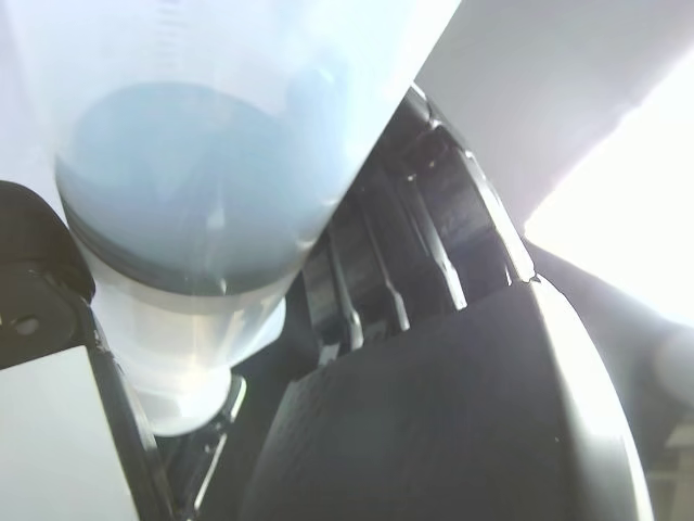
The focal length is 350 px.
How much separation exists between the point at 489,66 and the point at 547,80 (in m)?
0.071

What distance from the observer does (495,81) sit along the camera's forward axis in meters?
0.425

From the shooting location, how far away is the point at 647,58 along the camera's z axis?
37.1 centimetres

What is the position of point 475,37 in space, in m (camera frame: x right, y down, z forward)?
(0.124, -0.268, 0.402)

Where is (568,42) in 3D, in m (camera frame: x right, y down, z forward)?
(0.224, -0.253, 0.386)

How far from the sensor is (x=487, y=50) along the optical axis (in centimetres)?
40.8

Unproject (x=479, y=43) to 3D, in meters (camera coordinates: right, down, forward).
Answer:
(0.130, -0.262, 0.405)

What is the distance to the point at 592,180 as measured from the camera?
47.6cm

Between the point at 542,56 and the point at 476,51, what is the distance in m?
0.076

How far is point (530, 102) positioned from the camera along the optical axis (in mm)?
434

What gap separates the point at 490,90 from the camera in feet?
1.418

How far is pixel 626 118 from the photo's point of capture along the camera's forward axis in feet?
1.384

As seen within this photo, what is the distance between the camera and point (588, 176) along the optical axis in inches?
18.65

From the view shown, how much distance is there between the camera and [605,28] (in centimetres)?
36.4

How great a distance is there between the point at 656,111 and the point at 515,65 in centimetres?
17.3
